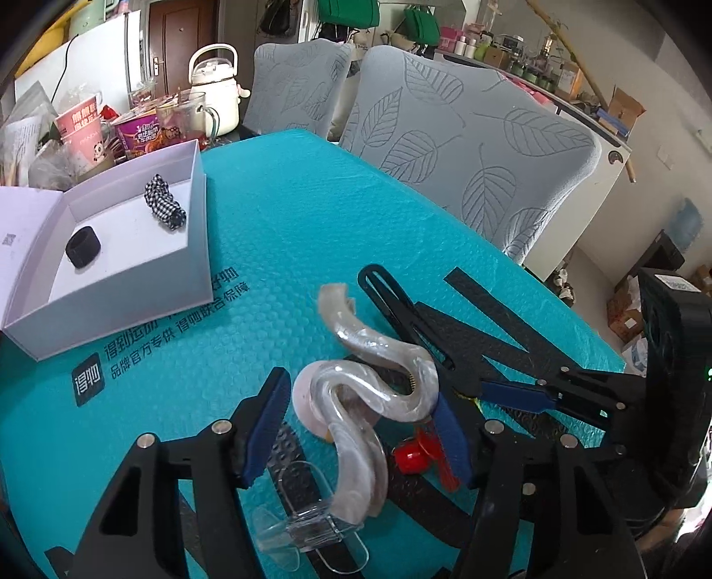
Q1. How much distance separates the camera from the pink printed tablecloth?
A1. I'd need a view that shows the pink printed tablecloth, and this one doesn't.

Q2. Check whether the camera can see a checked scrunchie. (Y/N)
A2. Y

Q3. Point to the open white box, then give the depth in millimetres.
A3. column 196, row 250, 171 mm

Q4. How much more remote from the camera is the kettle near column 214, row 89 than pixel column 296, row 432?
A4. 179 mm

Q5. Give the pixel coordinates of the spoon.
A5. I don't see a spoon.

